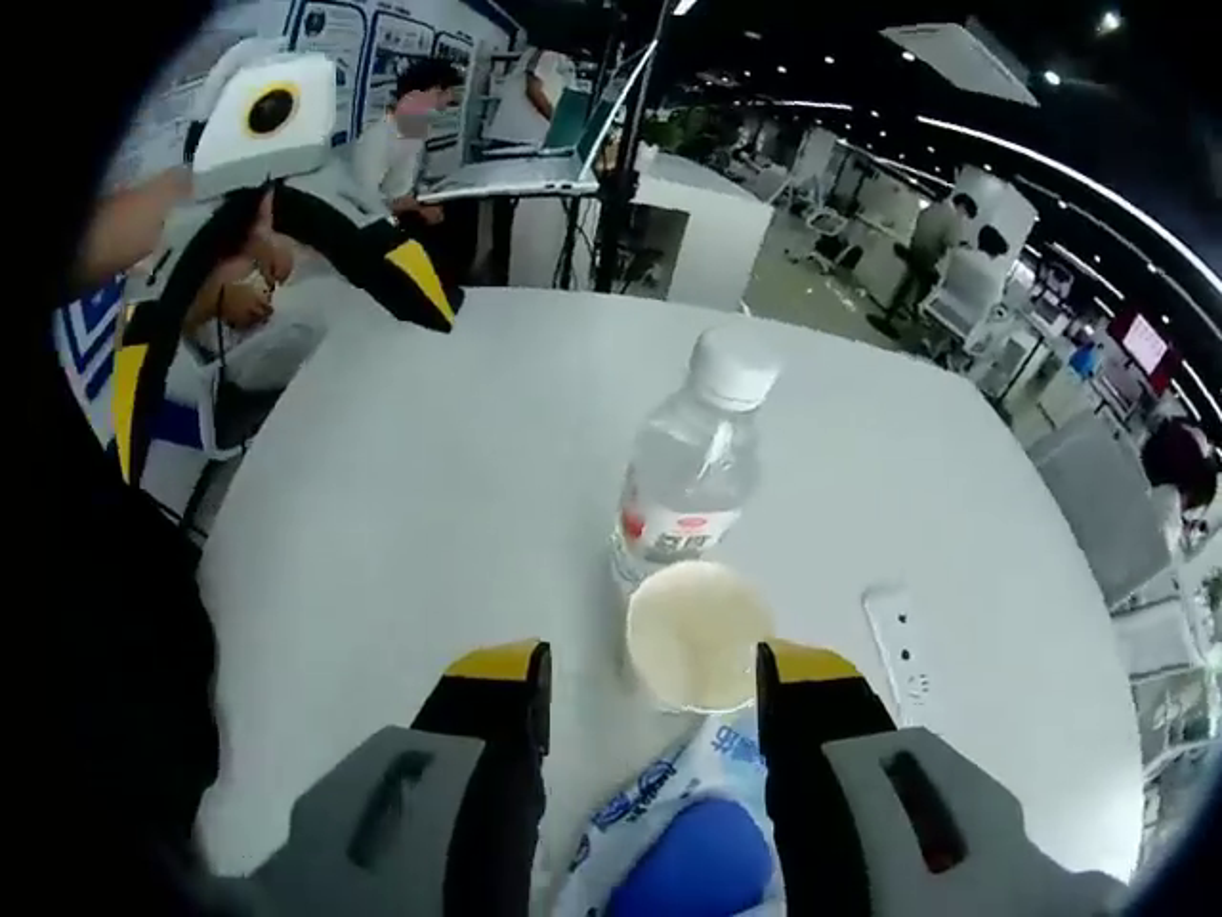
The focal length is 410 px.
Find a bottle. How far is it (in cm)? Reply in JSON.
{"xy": [694, 469], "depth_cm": 17.6}
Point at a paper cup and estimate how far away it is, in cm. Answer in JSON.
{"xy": [697, 621], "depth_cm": 18.2}
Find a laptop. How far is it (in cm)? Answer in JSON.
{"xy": [537, 176], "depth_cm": 51.0}
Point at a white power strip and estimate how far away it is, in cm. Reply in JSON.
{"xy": [888, 606], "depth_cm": 29.2}
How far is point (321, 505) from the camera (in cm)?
25.0
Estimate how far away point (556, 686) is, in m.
0.215
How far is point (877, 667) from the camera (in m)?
0.252
